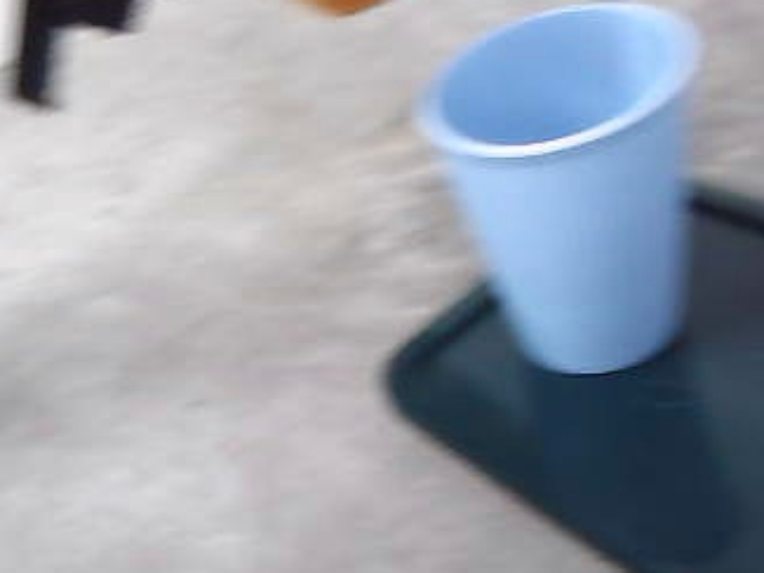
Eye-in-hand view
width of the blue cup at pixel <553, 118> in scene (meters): 0.075
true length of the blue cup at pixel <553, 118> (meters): 0.123
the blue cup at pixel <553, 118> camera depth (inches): 14.7
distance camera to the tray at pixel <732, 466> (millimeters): 340
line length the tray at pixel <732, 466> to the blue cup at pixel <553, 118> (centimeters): 13.4
